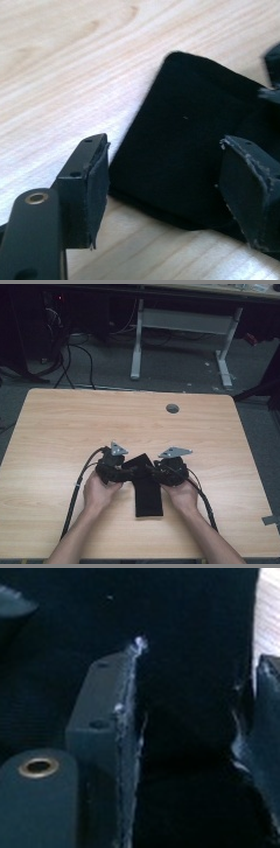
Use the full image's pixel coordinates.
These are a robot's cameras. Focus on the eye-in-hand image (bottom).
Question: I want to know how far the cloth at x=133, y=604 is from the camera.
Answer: 12.7 cm

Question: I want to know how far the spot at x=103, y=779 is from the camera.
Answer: 7.1 cm

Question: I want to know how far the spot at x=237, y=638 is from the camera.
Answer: 11.5 cm

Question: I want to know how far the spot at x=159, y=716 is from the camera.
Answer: 10.4 cm

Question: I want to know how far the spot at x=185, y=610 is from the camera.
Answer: 12.3 cm

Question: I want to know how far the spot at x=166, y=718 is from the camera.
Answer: 10.3 cm

